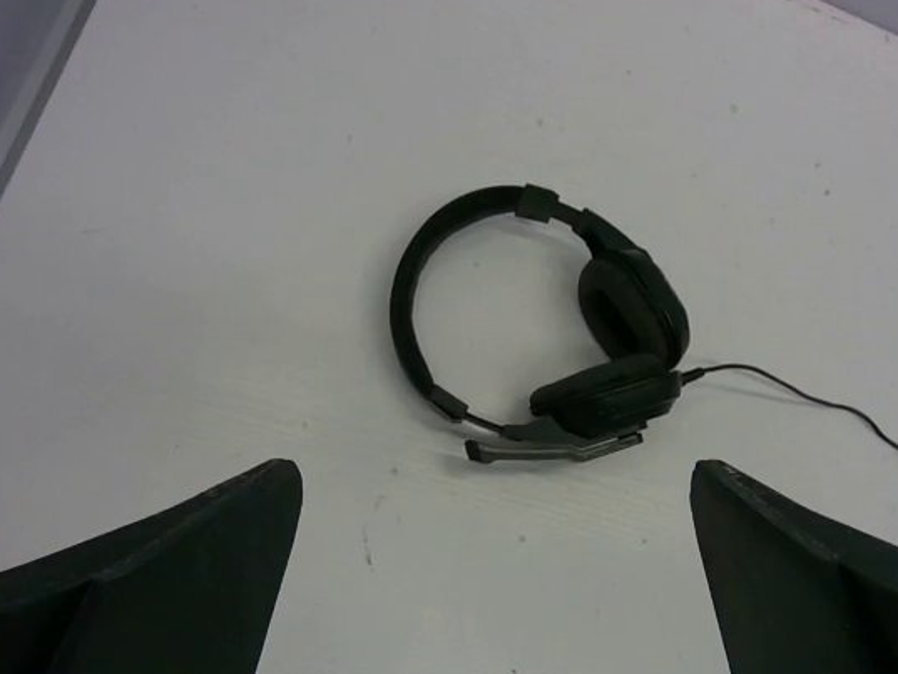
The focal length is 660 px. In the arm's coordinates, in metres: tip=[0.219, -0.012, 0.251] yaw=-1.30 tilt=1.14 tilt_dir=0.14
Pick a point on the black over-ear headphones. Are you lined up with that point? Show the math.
Black over-ear headphones: at (591, 415)
Going straight down, the gripper lands at: (397, 524)
Gap right in the picture ≈ 0.106 m
Gap up in the picture ≈ 0.062 m
Picture right, in the arm's axes = (cos(yaw), sin(yaw)) = (cos(-1.30), sin(-1.30)) = (0.267, -0.964)
Picture up, in the arm's axes = (-sin(yaw), cos(yaw)) = (0.964, 0.267)
Move = gap right * picture right + gap up * picture up = 0.106 * (0.267, -0.964) + 0.062 * (0.964, 0.267) = (0.088, -0.086) m
Goal = tip + move = (0.219, -0.012) + (0.088, -0.086) = (0.307, -0.098) m
Distance to move = sqrt(0.088^2 + (-0.086)^2) = 0.123 m
Lined up (within 0.02 m)? 0.123 >= 0.02, so no
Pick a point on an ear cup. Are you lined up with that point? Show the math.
Ear cup: at (632, 308)
Going straight down, the gripper lands at: (397, 524)
Gap right in the picture ≈ 0.136 m
Gap up in the picture ≈ 0.131 m
Picture right, in the arm's axes = (cos(yaw), sin(yaw)) = (cos(-1.30), sin(-1.30)) = (0.267, -0.964)
Picture up, in the arm's axes = (-sin(yaw), cos(yaw)) = (0.964, 0.267)
Move = gap right * picture right + gap up * picture up = 0.136 * (0.267, -0.964) + 0.131 * (0.964, 0.267) = (0.163, -0.096) m
Goal = tip + move = (0.219, -0.012) + (0.163, -0.096) = (0.382, -0.108) m
Distance to move = sqrt(0.163^2 + (-0.096)^2) = 0.189 m
Lined up (within 0.02 m)? 0.189 >= 0.02, so no
